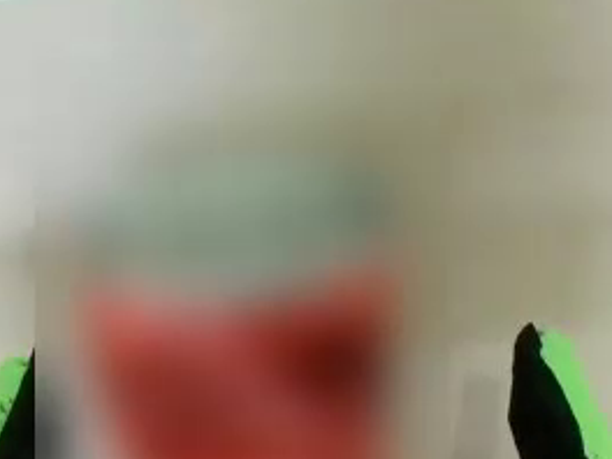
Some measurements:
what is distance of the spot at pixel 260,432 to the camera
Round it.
around 11 centimetres
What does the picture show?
A very blurry close-up of a red object with a grey-green top against a pale beige background, with black and green gripper tips at the lower edges.
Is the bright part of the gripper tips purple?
No, the bright part of the gripper tips is green.
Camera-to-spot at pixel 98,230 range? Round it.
around 13 centimetres
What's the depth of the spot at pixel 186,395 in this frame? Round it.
around 11 centimetres
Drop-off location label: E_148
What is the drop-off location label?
E_148
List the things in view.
A blurry red object with a grey-green top, black and green gripper tips, and a pale beige background.
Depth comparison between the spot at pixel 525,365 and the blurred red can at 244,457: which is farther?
the spot at pixel 525,365
